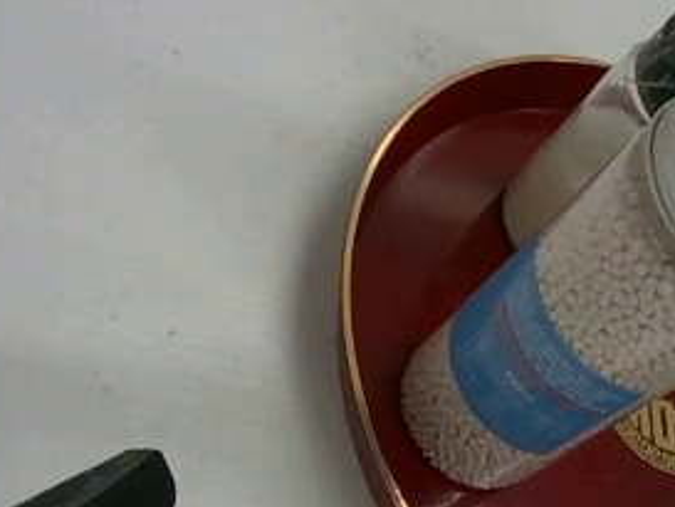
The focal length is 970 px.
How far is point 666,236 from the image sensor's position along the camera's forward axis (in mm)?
212

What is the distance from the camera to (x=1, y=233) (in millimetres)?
306

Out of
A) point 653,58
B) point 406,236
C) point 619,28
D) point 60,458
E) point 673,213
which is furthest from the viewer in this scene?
point 619,28

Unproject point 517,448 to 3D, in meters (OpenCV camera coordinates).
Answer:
(0.055, 0.059, 0.286)

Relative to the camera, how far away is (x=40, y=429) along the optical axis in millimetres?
278

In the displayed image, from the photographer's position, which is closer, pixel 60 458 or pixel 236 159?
pixel 60 458

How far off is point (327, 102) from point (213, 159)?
0.194 ft

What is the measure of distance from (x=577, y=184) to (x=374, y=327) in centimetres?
8.9

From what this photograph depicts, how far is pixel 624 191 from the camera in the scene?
22.6 cm

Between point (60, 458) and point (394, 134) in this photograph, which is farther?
point (394, 134)

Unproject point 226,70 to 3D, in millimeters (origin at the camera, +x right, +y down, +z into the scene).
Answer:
(-40, -67, 375)

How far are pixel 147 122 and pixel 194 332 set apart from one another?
0.08 metres

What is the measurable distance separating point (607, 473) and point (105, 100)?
22.1cm

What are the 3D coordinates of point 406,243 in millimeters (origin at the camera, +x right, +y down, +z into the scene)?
(26, -3, 362)

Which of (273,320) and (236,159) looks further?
(236,159)

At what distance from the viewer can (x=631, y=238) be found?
0.22 meters

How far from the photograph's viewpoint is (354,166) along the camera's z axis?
375mm

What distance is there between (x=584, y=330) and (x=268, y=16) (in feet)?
0.70

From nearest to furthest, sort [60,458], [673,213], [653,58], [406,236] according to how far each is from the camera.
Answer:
[673,213] → [60,458] → [653,58] → [406,236]

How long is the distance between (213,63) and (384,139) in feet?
0.24

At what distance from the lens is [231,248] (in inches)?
13.17

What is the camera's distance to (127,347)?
0.30 meters

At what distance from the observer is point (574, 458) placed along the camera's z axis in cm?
34.0
